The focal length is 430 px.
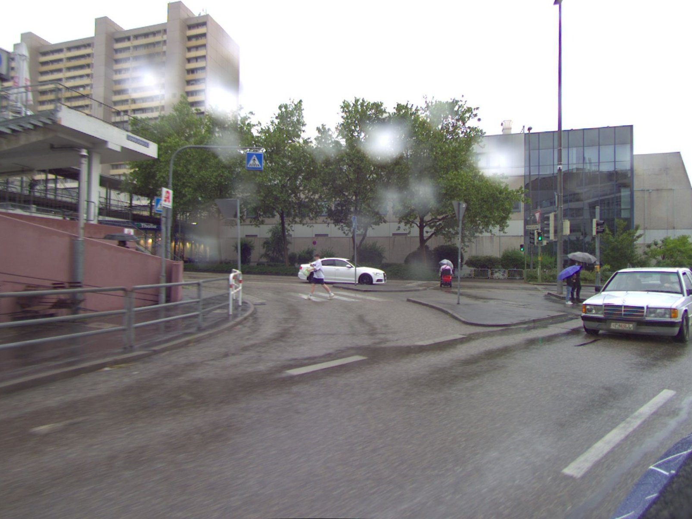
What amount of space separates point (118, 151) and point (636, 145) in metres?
47.7

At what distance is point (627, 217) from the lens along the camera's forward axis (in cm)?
3970

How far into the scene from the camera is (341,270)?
75.7ft

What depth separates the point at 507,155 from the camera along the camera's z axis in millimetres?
47363

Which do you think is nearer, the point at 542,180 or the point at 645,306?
the point at 645,306

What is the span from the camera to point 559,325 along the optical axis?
33.6 ft

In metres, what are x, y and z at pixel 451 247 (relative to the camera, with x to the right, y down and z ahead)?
(10.40, -1.14, 43.29)

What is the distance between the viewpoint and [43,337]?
730 centimetres

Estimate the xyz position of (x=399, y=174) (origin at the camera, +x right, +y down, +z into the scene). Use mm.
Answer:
(4246, -6529, 34580)

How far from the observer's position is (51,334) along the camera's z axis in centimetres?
765

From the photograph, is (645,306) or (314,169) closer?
(645,306)

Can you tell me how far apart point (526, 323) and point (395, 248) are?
3958cm

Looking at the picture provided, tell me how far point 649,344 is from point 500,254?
134 ft

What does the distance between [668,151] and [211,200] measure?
54.3 metres

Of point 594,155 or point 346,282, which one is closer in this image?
point 346,282

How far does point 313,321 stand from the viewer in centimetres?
1043

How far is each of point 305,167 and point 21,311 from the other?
3100cm

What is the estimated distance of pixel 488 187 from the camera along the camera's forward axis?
36.7 meters

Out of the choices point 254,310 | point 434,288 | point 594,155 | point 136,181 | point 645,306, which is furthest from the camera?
point 594,155

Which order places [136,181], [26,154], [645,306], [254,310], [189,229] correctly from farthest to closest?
[189,229], [136,181], [26,154], [254,310], [645,306]

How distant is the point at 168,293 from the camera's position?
508 inches

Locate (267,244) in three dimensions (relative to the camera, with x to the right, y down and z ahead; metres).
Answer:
(-9.16, -1.67, 49.34)

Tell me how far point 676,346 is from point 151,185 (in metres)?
44.9
